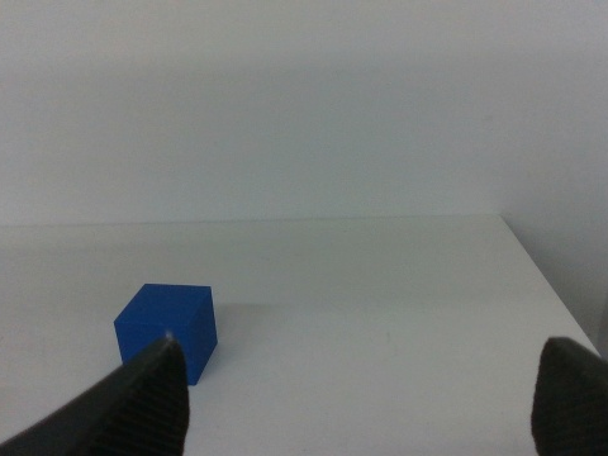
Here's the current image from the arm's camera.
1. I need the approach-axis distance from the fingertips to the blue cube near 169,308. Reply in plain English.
In the pointing direction, the distance still to close between the jaws and the blue cube near 169,308 is 25.0 centimetres.
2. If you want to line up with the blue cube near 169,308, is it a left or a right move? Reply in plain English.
Aligning the TCP with the blue cube near 169,308 requires a shift to the left.
